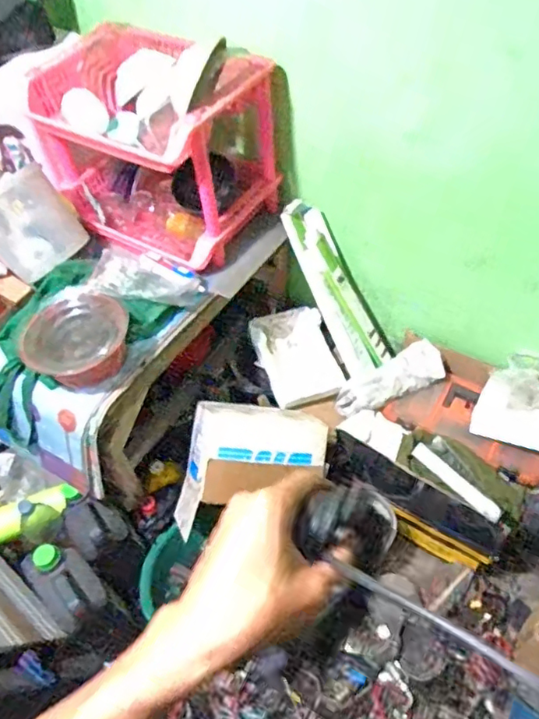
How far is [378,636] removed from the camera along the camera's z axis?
4.293 feet

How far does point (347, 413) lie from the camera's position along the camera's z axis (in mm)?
1471

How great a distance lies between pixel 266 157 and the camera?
49.17 inches

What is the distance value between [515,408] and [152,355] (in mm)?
824

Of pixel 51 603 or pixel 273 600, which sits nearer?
pixel 273 600

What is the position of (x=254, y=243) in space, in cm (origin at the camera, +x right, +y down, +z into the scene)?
(-3.6, -27.3, 132.6)

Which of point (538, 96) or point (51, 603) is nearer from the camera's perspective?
point (538, 96)

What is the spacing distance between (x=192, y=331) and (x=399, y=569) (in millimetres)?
771

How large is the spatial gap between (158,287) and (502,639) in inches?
43.86

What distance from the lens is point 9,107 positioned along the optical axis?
1.26 m

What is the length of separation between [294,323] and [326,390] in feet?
0.67

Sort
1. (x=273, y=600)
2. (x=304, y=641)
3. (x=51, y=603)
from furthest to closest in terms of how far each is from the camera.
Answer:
1. (x=304, y=641)
2. (x=51, y=603)
3. (x=273, y=600)

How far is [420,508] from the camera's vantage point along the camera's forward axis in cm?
136.6

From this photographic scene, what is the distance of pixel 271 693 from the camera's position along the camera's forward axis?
1.25m

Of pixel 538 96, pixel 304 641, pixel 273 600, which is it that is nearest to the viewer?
pixel 273 600

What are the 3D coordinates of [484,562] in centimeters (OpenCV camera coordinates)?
(51.2, 48.3, 133.7)

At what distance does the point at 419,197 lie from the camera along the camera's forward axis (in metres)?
1.26

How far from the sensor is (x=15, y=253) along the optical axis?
1.23 m

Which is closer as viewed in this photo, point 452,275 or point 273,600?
point 273,600

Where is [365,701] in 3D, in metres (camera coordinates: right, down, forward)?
(0.211, 0.751, 1.237)

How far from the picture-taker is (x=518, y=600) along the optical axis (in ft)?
4.32

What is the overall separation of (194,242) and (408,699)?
1104 mm

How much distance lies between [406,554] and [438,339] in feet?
1.77
